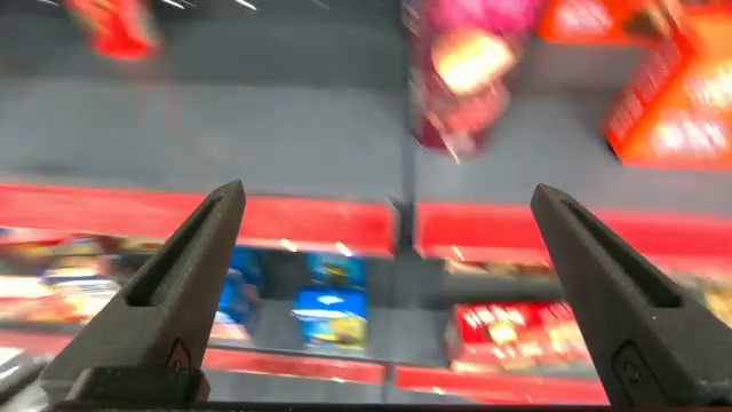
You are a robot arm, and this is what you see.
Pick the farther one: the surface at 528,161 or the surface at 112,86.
surface at 112,86
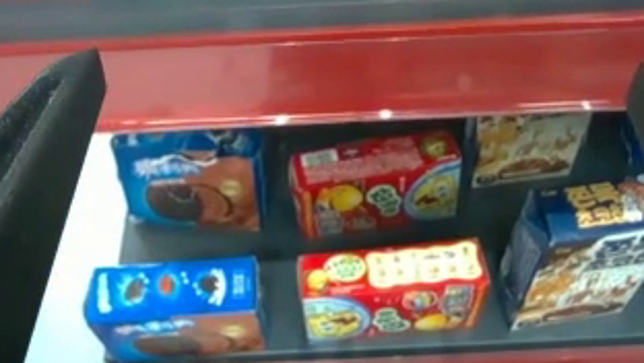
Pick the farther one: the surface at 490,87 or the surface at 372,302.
surface at 372,302
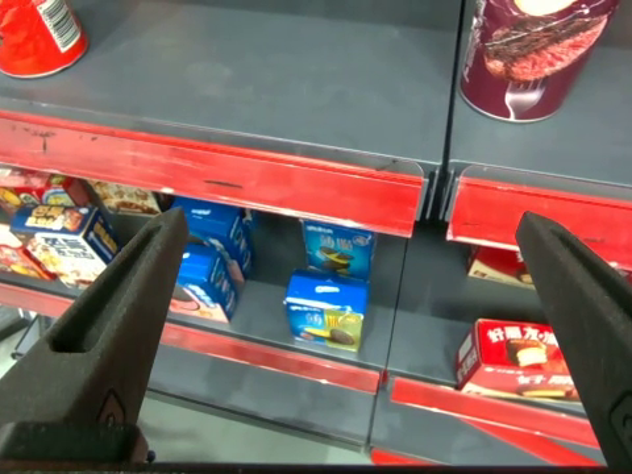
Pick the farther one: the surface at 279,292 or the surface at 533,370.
surface at 279,292
